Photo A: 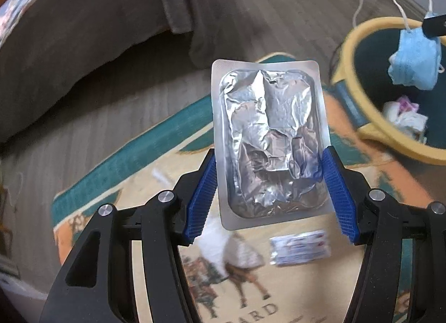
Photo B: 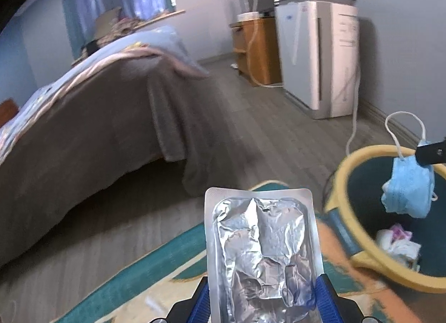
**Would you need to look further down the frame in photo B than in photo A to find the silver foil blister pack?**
Yes.

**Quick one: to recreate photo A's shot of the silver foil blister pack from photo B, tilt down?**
Yes.

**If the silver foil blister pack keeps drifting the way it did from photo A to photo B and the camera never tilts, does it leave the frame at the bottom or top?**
Bottom.

